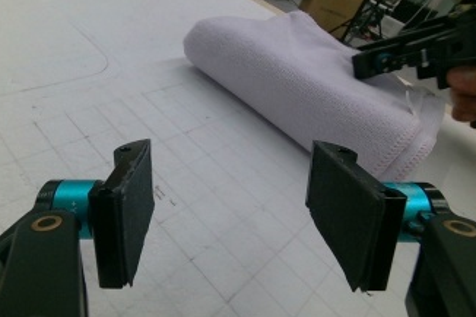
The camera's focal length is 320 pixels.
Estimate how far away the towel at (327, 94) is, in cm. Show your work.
Physical size ≈ 18.4 cm
Opposite edges: (208, 19), (425, 157)
Apparent size = √((425 − 208)² + (157 − 19)²) = 257 px
Depth = focal length × physical size ÷ apparent size = 320 × 18.4 ÷ 257 = 22.9 cm
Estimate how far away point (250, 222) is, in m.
0.175
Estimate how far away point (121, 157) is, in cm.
8.9
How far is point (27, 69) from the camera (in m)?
0.221
